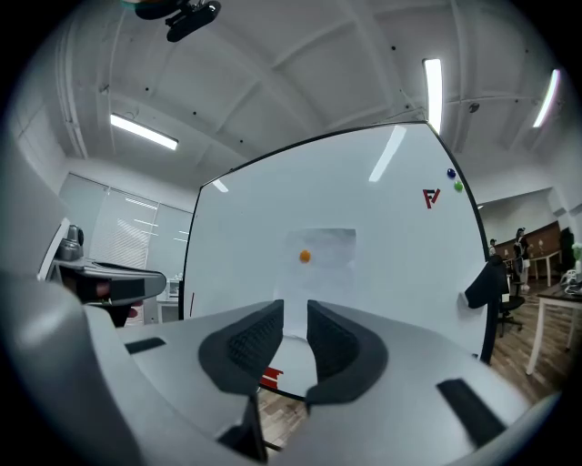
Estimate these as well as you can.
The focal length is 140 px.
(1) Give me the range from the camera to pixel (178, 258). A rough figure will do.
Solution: 8 feet
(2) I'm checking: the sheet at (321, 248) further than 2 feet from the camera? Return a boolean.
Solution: false
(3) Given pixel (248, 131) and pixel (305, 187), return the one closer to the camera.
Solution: pixel (305, 187)
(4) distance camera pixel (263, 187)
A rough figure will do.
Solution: 2 feet
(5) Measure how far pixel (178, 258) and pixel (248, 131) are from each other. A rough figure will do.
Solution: 10 feet
